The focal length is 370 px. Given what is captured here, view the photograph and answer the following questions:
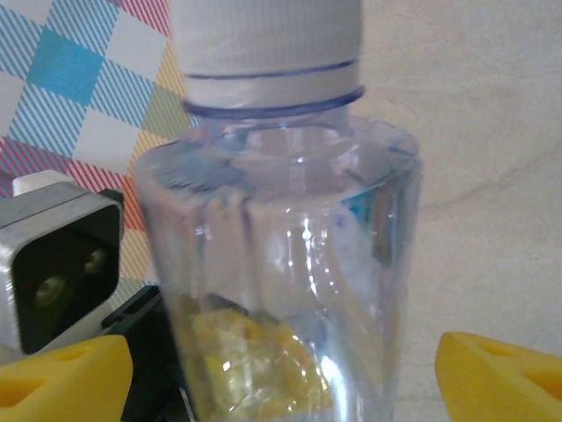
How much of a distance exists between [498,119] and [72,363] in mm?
390

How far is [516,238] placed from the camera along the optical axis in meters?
0.310

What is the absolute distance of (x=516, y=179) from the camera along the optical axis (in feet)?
1.060

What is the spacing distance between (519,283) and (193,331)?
0.274 metres

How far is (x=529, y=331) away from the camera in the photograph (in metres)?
0.286

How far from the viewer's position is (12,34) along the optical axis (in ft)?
1.674

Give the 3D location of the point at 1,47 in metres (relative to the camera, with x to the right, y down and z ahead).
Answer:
(-0.390, -0.228, 0.503)

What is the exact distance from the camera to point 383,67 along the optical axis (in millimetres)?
475

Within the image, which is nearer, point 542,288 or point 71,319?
point 71,319

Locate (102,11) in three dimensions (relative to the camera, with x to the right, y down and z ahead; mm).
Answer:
(-287, -321, 582)

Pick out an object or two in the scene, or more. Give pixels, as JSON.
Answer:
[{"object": "bottle", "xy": [281, 270]}]

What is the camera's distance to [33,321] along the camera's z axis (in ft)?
0.345

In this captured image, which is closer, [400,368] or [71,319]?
[71,319]

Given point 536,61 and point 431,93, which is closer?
point 536,61

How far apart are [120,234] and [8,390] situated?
0.228 feet

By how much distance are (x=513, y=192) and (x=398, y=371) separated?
0.647 feet

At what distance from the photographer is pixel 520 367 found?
0.230 ft

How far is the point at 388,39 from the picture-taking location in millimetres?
479
